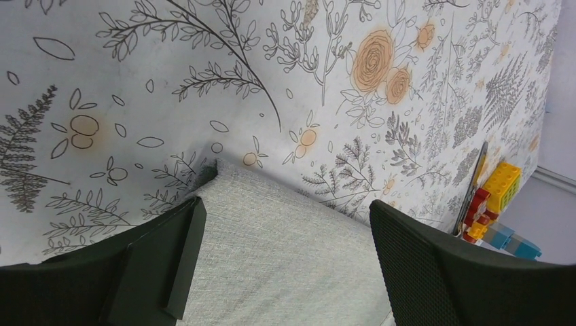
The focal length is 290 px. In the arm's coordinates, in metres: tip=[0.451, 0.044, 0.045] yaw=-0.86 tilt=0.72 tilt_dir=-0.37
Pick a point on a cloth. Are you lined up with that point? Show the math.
Cloth: at (348, 95)
Going straight down, the gripper lands at: (256, 178)
Error right in the image ≈ 0.073 m
Error up in the image ≈ 0.035 m
Image right, in the arm's axes = (cos(yaw), sin(yaw)) = (cos(-0.86), sin(-0.86)) = (0.652, -0.758)
Image up, in the arm's axes = (-sin(yaw), cos(yaw)) = (0.758, 0.652)
Move = error right × image right + error up × image up = 0.073 × (0.652, -0.758) + 0.035 × (0.758, 0.652) = (0.074, -0.033) m
Target = tip + move = (0.451, 0.044) + (0.074, -0.033) = (0.525, 0.011) m
Length of the move = √(0.074² + (-0.033)²) = 0.081 m
Lined up (within 0.02 m)? 0.081 ≥ 0.02, so no
